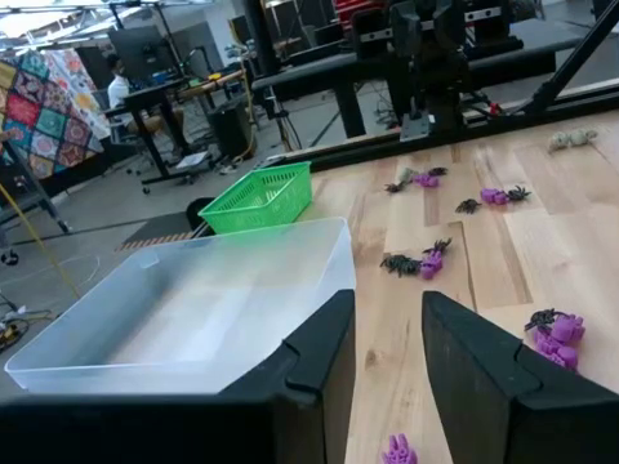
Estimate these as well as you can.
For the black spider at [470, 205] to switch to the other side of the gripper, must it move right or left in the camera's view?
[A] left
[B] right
[A] left
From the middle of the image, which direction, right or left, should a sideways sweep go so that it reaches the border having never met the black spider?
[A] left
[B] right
[A] left
